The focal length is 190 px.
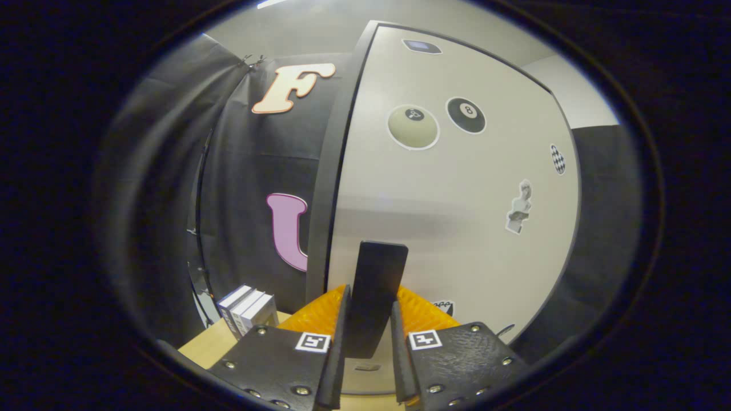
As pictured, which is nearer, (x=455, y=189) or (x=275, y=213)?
(x=455, y=189)

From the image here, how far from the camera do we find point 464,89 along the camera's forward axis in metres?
0.13

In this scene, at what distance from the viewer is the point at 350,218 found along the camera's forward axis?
137 millimetres

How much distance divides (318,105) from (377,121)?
0.48m

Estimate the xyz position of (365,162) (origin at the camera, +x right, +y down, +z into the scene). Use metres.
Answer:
(-0.003, -0.043, 0.134)

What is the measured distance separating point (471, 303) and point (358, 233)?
0.14 m

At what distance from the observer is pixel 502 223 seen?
141 mm

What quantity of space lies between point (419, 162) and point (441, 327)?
0.415ft

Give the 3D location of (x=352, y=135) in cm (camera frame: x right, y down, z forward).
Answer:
(-1.3, -6.8, 13.1)

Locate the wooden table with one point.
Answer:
(208,345)

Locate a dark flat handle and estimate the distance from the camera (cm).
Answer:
(376, 291), 11.0 cm

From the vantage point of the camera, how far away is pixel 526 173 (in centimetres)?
13.6

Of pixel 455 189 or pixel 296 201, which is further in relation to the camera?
pixel 296 201

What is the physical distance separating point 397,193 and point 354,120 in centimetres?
7.4

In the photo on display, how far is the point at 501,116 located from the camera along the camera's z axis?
13.0 cm

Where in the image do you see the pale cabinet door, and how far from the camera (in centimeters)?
[457, 188], 13.7 centimeters

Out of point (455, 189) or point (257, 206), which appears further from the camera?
point (257, 206)

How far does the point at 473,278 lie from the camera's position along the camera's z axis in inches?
5.73

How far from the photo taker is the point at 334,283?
0.14 metres

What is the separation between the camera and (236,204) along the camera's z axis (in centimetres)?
48.5
